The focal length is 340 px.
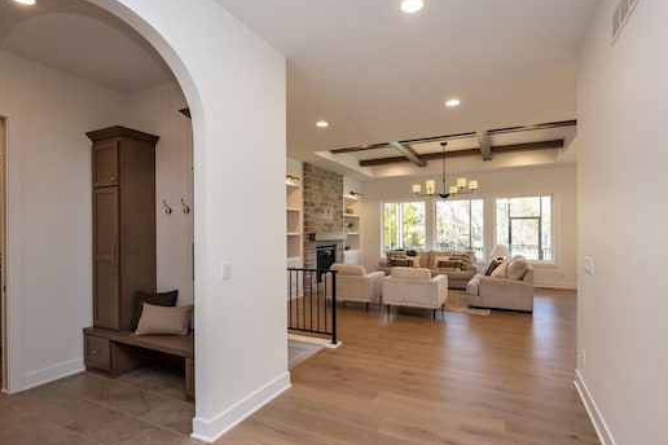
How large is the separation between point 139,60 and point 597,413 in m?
4.48

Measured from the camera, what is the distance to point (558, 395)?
2.62 metres

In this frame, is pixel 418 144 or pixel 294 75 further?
pixel 418 144

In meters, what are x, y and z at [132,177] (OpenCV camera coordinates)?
(-1.94, -0.43, 3.39)

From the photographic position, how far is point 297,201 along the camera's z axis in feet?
23.4

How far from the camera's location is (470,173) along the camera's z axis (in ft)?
27.8

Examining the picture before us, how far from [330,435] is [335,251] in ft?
20.9

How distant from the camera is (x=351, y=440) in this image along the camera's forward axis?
2.12 metres

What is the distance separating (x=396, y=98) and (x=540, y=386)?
319cm

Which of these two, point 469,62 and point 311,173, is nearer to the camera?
point 469,62

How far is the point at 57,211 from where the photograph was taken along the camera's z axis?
10.7ft

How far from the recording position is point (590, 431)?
212 centimetres

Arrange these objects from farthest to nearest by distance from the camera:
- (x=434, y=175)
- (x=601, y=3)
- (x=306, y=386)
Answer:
(x=434, y=175) > (x=306, y=386) > (x=601, y=3)

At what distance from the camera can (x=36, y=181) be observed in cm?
313

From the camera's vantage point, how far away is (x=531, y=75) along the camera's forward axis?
3.28 meters

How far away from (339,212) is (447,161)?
2.95 meters

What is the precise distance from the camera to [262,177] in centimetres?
268

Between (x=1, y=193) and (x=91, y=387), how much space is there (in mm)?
1791

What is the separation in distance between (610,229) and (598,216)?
28 centimetres

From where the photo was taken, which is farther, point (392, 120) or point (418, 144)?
point (418, 144)

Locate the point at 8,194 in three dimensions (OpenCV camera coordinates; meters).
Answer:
(-2.71, -0.23, 2.96)

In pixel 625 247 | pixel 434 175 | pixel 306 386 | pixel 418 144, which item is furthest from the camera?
pixel 434 175

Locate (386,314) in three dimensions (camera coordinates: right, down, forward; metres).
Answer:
(0.85, 1.48, 5.34)
